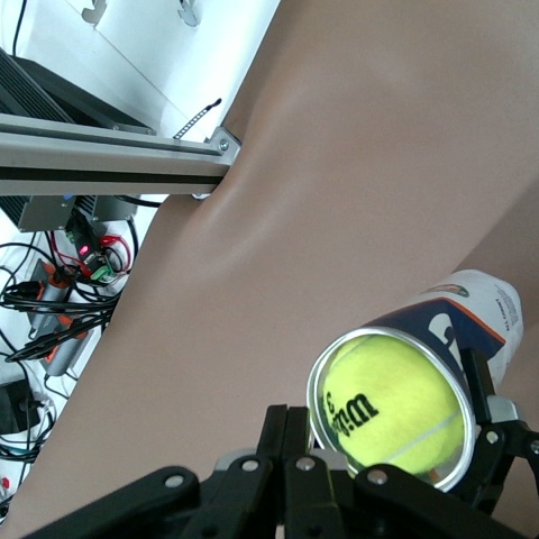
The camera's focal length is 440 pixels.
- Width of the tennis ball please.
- 5.1 cm
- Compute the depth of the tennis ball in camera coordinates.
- 17.5 cm
